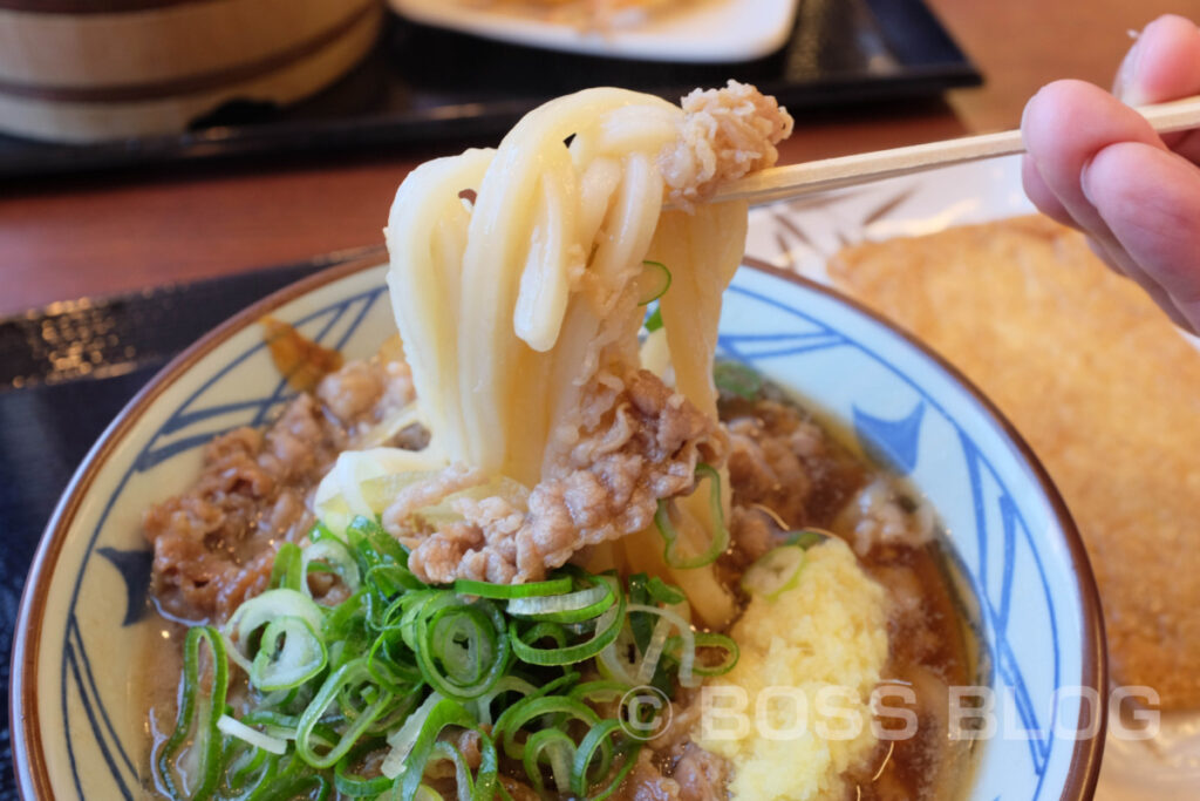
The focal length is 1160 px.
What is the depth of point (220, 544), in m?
0.237
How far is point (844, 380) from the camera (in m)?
0.254
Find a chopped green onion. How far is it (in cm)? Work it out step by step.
Position in the image: (512, 589)
Edges: (454, 590), (570, 588)
Span in the image = sqrt((570 - 454)**2 + (590 - 588)**2) = 116 px
Actual span ~ 1.9 cm
Distance = focal length * actual span / span in the image = 1160 * 1.9 / 116 = 19.0 cm
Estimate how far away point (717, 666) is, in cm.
21.4
